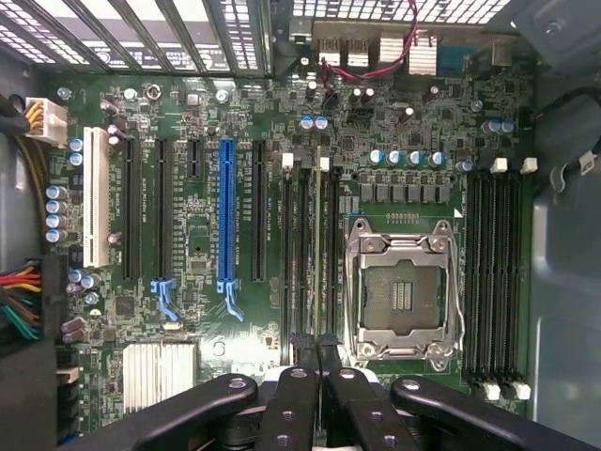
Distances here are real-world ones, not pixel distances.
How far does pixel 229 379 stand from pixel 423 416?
52mm

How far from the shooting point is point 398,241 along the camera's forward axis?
24.4 centimetres

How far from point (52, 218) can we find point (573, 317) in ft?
1.07

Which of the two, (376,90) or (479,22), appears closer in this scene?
(479,22)

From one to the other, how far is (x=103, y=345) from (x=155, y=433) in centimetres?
19.4

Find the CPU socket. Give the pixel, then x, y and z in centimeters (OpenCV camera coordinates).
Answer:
[405,296], at (7.0, 4.4, 24.6)

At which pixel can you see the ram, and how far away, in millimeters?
[317, 243], 237 millimeters

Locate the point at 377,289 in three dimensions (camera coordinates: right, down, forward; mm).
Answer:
(51, 40, 245)

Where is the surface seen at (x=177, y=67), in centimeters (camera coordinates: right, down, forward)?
(-7.7, -10.2, 22.9)

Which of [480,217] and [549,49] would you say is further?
[480,217]

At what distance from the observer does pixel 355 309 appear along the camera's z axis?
0.25 meters

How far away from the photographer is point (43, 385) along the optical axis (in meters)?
0.20

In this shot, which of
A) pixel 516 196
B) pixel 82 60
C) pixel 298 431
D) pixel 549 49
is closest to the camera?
pixel 298 431

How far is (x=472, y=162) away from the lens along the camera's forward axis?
249 millimetres

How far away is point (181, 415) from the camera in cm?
8.3

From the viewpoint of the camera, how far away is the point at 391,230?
0.812 feet

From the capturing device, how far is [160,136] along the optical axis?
239mm

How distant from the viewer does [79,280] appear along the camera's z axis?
23.2cm

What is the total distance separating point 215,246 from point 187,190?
41 mm
